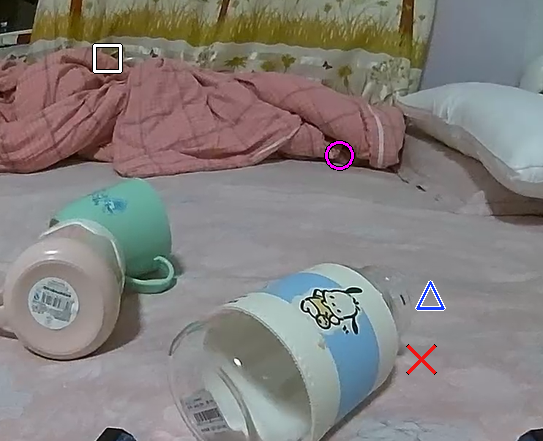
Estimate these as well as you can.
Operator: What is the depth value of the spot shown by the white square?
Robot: ~111.4 centimeters.
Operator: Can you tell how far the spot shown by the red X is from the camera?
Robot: ~27.7 centimeters.
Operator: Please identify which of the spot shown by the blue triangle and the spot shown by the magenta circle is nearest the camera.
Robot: The spot shown by the blue triangle.
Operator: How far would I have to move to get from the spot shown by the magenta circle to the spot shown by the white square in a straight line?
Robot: ~67.6 centimeters.
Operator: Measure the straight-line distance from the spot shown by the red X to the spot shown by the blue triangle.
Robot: ~12.6 centimeters.
